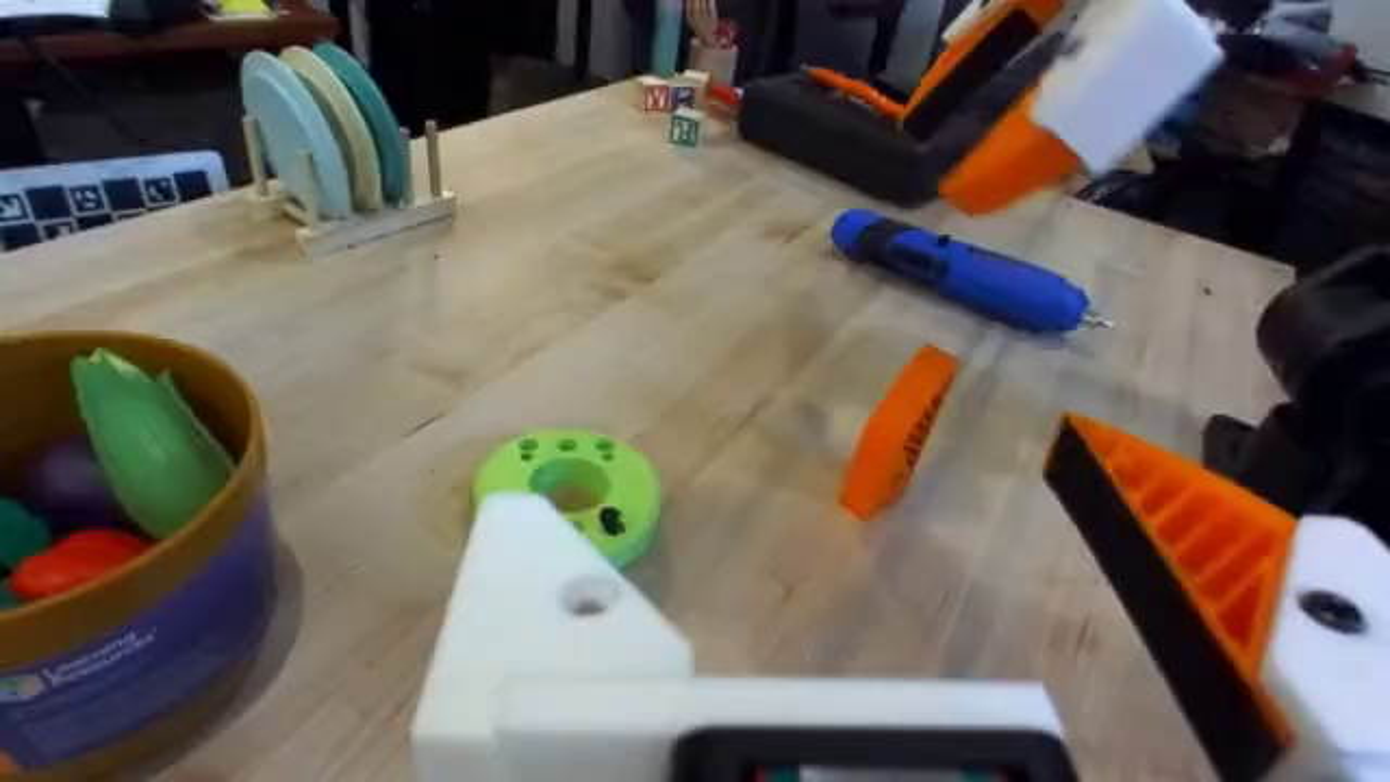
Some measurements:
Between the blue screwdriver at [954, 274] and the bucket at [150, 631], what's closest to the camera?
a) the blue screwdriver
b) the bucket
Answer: b
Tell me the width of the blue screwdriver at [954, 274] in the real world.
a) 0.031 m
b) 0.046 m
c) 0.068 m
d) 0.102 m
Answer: b
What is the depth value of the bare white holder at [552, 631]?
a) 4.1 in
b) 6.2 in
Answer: a
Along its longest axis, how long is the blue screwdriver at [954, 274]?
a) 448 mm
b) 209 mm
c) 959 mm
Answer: b
